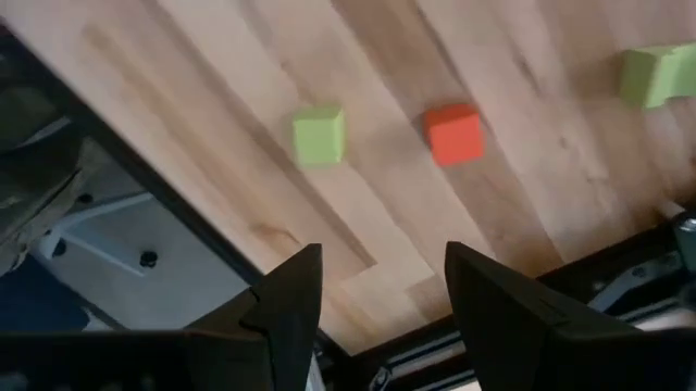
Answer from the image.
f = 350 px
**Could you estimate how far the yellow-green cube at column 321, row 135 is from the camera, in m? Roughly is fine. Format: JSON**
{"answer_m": 0.22}

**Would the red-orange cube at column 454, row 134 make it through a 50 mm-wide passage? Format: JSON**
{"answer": true}

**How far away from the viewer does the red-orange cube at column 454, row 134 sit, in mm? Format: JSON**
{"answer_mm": 216}

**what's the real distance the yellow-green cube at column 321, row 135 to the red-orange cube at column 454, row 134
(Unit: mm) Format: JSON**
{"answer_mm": 82}

